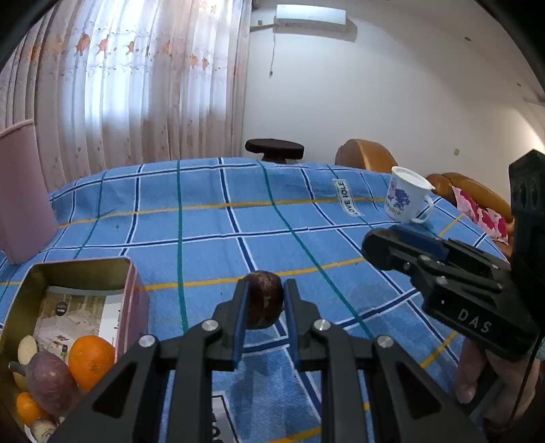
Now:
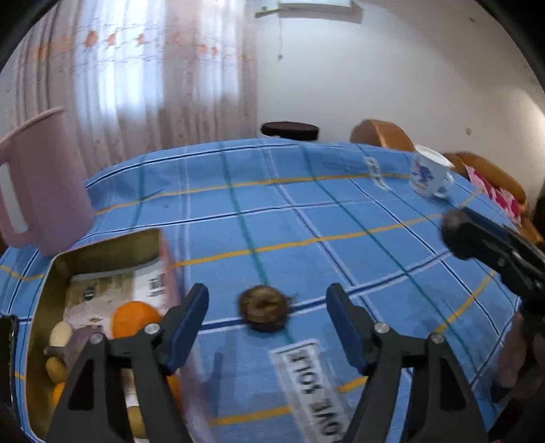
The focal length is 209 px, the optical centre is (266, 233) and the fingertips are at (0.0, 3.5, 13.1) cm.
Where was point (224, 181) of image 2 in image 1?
[176, 203]
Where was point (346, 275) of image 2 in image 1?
[279, 320]
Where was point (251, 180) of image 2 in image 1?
[202, 202]
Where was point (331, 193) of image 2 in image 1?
[287, 220]
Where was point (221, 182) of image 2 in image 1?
[172, 204]
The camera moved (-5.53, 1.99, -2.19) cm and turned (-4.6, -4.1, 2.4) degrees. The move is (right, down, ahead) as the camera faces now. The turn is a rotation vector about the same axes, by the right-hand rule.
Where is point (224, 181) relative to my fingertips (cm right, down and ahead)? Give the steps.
Match in image 1: (176, 203)
Lens distortion: too large to triangulate
Depth: about 34.5 cm
Right of the camera: about -7.1 cm
Down from the camera: about -8.8 cm
Offset = (right, down, depth) - fingertips = (-7.1, -8.8, 34.5) - (0.0, 3.5, 13.1) = (-7.1, -12.3, 21.4) cm
Would closing now pinch that exact spot? no
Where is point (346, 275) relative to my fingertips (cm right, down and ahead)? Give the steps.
Match in image 1: (279, 320)
Lens distortion: too large to triangulate
Depth: about 19.9 cm
Right of the camera: about 8.1 cm
Down from the camera: about 4.3 cm
Offset = (right, down, depth) - fingertips = (8.1, 4.3, 19.9) - (0.0, 3.5, 13.1) = (8.1, 0.8, 6.8) cm
Would closing now pinch that exact spot? no
